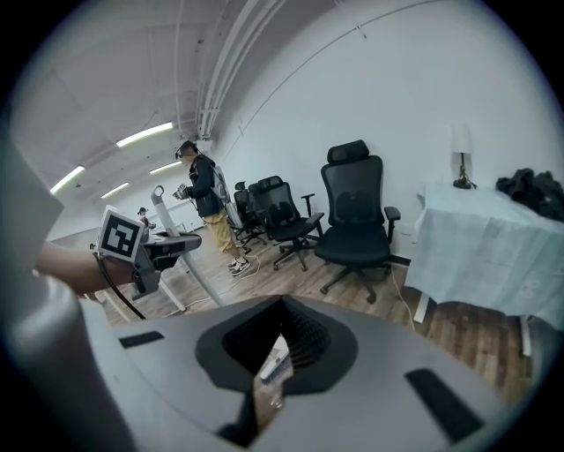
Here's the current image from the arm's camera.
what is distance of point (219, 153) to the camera 3510 millimeters
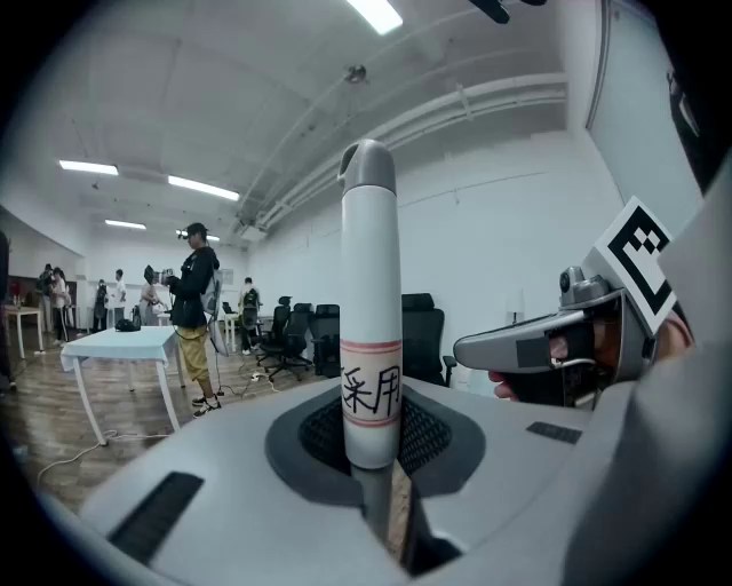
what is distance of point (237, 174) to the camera 2395 millimeters
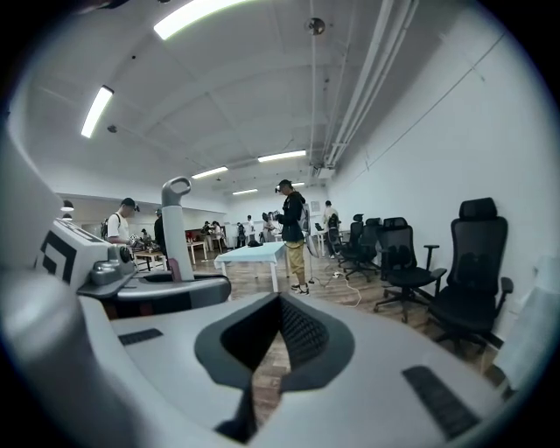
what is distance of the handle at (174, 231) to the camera 114 millimeters
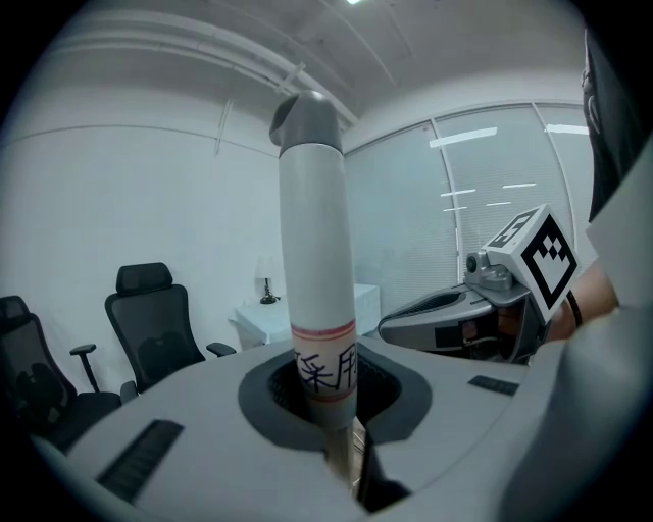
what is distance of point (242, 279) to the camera 1117 millimeters
